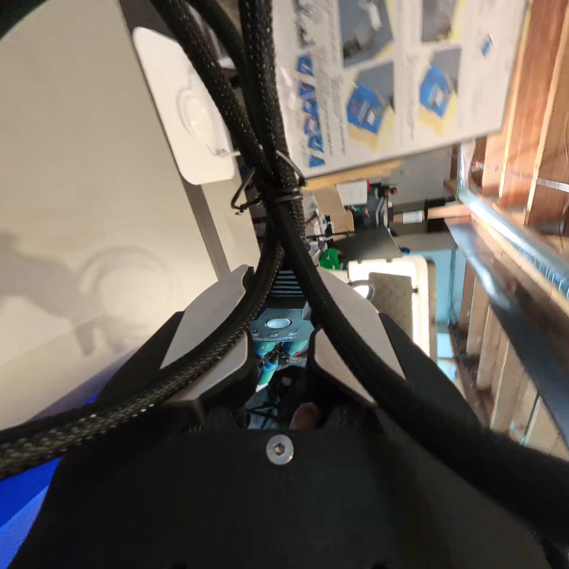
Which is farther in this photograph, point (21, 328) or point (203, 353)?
point (21, 328)

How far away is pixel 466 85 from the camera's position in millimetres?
410

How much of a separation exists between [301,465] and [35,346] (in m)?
0.350

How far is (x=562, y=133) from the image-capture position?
9.485 feet

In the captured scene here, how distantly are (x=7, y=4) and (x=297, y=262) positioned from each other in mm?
150

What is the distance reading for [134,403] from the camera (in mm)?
58

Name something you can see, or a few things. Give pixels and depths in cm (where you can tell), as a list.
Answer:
- wire tie (279, 199)
- small grey hub (277, 326): 13.8 cm

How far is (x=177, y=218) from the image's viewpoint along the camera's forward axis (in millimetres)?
426

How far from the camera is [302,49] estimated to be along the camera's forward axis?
0.388 m

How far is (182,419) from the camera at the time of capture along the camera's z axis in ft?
0.196

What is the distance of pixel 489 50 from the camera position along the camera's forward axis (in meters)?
0.400

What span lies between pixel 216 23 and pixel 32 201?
12.47 inches

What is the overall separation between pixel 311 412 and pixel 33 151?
383 mm

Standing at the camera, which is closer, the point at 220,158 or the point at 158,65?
the point at 158,65

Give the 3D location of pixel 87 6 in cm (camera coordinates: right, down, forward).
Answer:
(-25.2, -35.5, 30.5)

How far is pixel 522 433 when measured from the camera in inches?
167.74

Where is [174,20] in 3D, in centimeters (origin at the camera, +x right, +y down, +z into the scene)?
(-3.0, -7.3, 6.6)

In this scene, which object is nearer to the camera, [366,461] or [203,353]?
[366,461]
